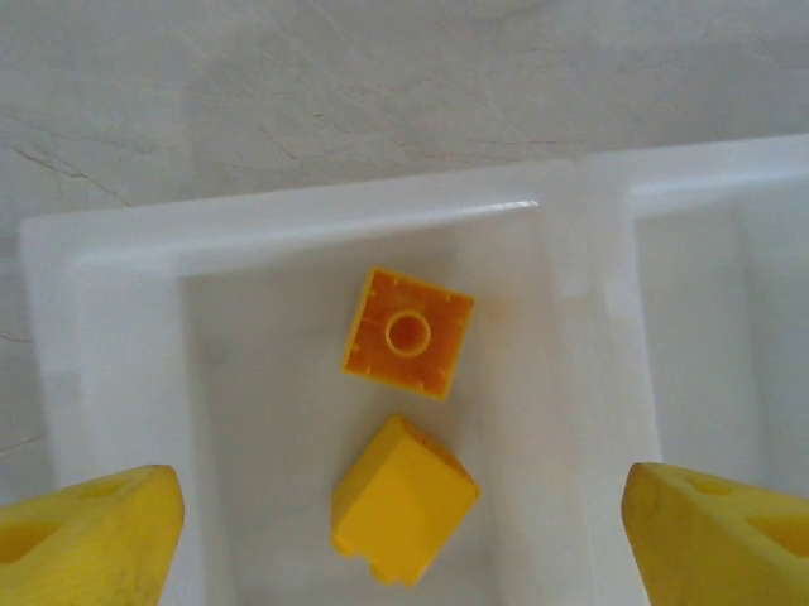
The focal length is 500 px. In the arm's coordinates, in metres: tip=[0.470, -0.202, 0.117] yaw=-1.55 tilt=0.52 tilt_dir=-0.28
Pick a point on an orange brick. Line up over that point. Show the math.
Orange brick: pixel (411, 322)
Going straight down, the gripper lands at: (358, 409)
Gap right in the image ≈ 0.013 m
Gap up in the image ≈ 0.032 m
Image right, in the arm's axes = (cos(yaw), sin(yaw)) = (cos(-1.55), sin(-1.55)) = (0.021, -1.000)
Image up, in the arm's axes = (-sin(yaw), cos(yaw)) = (1.000, 0.021)
Move = gap right × image right + gap up × image up = 0.013 × (0.021, -1.000) + 0.032 × (1.000, 0.021) = (0.032, -0.012) m
Goal = tip + move = (0.470, -0.202) + (0.032, -0.012) = (0.502, -0.214) m
Distance to move = √(0.032² + (-0.012)²) = 0.034 m
Lined up already (within 0.02 m)? 0.034 ≥ 0.02, so no
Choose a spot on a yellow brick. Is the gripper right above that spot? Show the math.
Yellow brick: pixel (406, 495)
Going straight down, the gripper lands at: (358, 409)
Gap right in the image ≈ 0.012 m
Gap up in the image ≈ -0.021 m
Image right, in the arm's axes = (cos(yaw), sin(yaw)) = (cos(-1.55), sin(-1.55)) = (0.021, -1.000)
Image up, in the arm's axes = (-sin(yaw), cos(yaw)) = (1.000, 0.021)
Move = gap right × image right + gap up × image up = 0.012 × (0.021, -1.000) + (-0.021) × (1.000, 0.021) = (-0.021, -0.012) m
Goal = tip + move = (0.470, -0.202) + (-0.021, -0.012) = (0.449, -0.214) m
Distance to move = √((-0.021)² + (-0.012)²) = 0.024 m
Lined up (within 0.02 m)? 0.024 ≥ 0.02, so no
